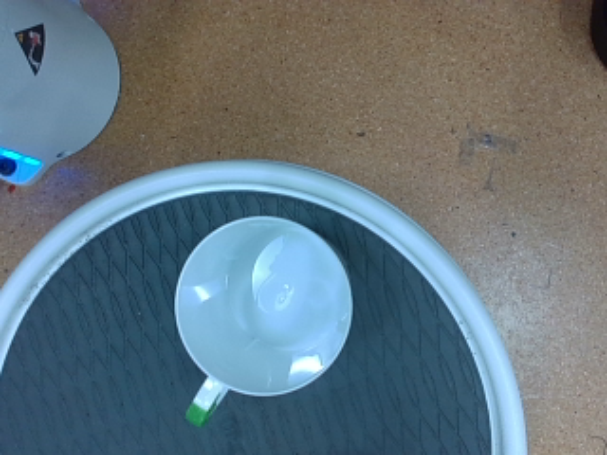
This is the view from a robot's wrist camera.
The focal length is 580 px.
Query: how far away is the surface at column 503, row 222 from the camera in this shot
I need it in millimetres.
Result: 477 mm
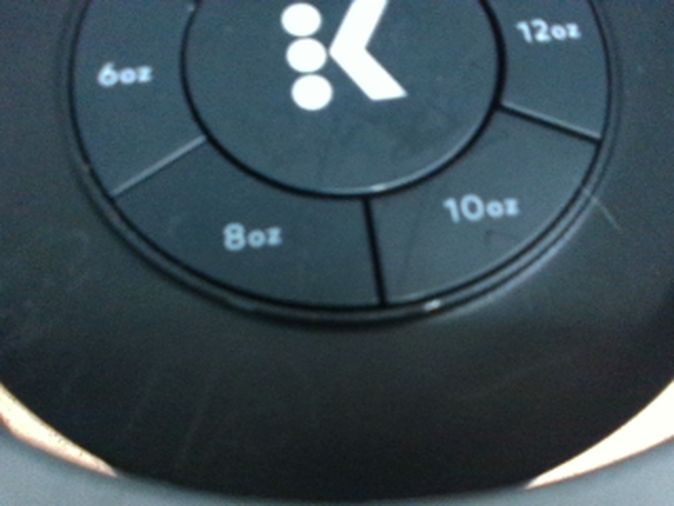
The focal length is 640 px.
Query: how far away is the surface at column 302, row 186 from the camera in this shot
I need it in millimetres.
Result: 93 mm
